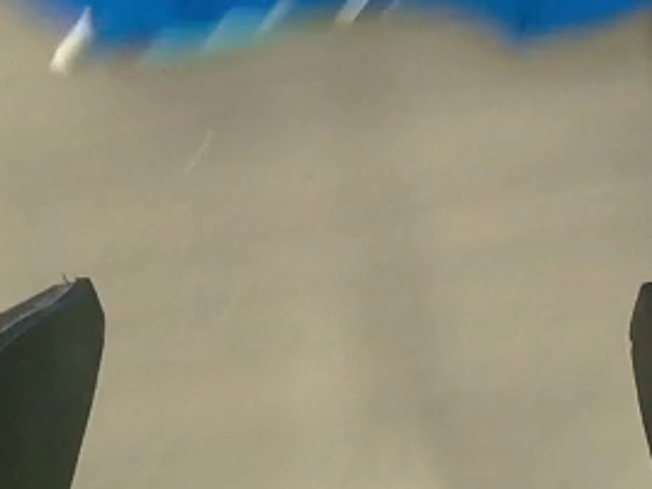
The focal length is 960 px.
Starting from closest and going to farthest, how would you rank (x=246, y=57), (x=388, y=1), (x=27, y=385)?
1. (x=27, y=385)
2. (x=388, y=1)
3. (x=246, y=57)

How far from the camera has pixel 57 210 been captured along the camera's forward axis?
39.7 cm

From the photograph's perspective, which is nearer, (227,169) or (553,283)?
(553,283)

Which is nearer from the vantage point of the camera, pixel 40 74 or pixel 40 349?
pixel 40 349

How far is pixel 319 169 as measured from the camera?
0.379 metres

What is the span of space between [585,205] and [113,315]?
18.8cm

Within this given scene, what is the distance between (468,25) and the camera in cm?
38.0

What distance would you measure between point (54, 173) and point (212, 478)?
14.2 centimetres

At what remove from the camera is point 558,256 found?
352 mm

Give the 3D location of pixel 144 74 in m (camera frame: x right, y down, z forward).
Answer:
(-0.076, -0.072, 0.404)

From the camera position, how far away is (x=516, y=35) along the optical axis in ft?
1.214

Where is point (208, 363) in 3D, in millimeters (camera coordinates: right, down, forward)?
(-44, 45, 370)

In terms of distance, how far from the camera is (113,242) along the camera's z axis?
0.389 m

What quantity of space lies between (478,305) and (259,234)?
0.090 metres

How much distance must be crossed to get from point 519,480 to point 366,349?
73 millimetres

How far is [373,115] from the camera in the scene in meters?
0.379

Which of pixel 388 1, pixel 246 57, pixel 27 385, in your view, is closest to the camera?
pixel 27 385

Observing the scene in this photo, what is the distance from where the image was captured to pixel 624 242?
13.72 inches

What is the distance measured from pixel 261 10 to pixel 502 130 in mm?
104

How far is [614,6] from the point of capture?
353 millimetres

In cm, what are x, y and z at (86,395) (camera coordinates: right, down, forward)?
(-3.6, 2.3, 14.8)

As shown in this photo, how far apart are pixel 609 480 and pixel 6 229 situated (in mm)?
256

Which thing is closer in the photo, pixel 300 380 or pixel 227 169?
pixel 300 380
